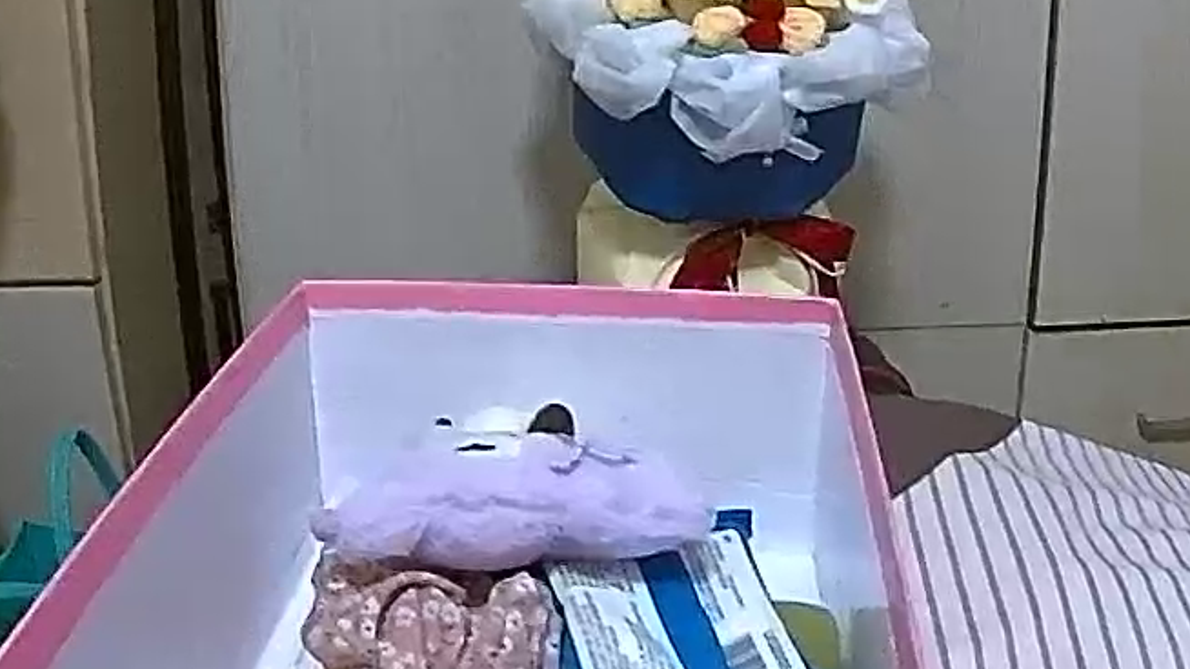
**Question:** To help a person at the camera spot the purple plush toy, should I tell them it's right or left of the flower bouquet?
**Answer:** Left.

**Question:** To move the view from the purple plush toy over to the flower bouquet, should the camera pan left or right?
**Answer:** Right.

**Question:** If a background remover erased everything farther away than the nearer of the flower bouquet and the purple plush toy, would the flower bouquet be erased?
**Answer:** Yes.

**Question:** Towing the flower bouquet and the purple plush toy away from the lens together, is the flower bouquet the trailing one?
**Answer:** No.

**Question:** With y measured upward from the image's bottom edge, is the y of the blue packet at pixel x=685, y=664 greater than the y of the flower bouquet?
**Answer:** No.

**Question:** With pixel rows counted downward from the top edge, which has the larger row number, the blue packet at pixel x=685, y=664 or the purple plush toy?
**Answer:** The blue packet.

